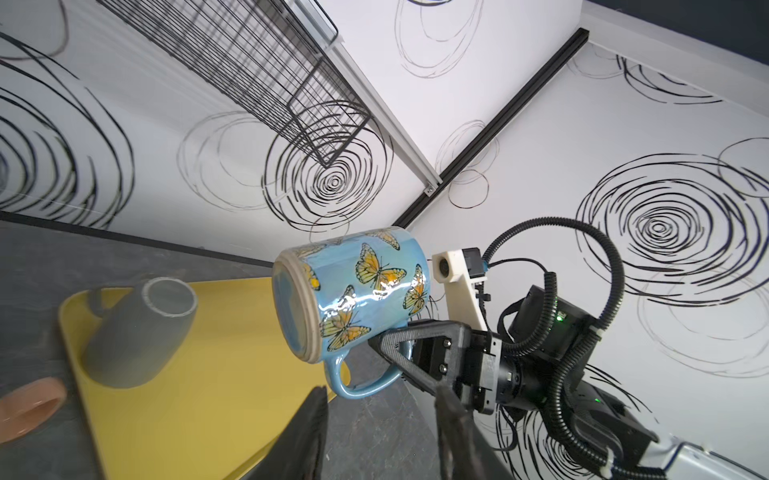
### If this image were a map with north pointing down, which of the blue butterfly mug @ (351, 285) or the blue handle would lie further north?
the blue handle

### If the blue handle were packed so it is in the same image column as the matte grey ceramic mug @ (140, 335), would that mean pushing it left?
yes

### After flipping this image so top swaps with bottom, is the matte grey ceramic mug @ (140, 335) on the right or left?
left

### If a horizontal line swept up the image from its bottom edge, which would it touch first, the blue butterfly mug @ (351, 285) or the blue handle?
the blue handle

